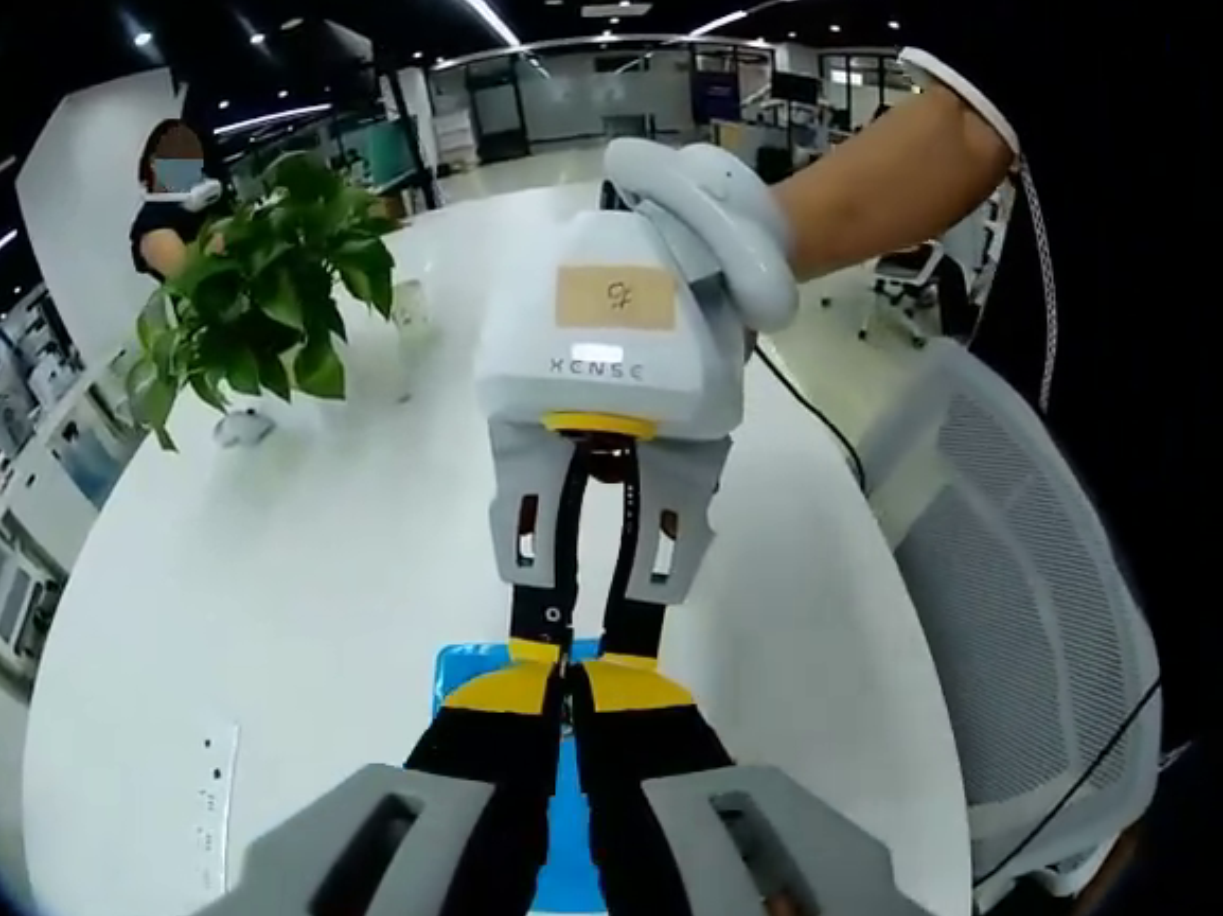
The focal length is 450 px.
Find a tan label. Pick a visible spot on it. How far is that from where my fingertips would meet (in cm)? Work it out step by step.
Where the fingertips would meet: at (576, 667), depth ≈ 11.6 cm
Tan label: at (594, 297), depth ≈ 9.2 cm
Forward = object depth - fingertip depth = 9.2 - 11.6 = -2.4 cm
Right of the fingertips ≈ 0.3 cm
Down from the fingertips ≈ -9.3 cm
Total distance = √(forward² + right² + down²) = √((-2.4)² + 0.3² + (-9.3)²) = 9.6 cm
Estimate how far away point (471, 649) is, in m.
0.26
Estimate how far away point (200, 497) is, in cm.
48.1
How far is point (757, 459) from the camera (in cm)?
40.0
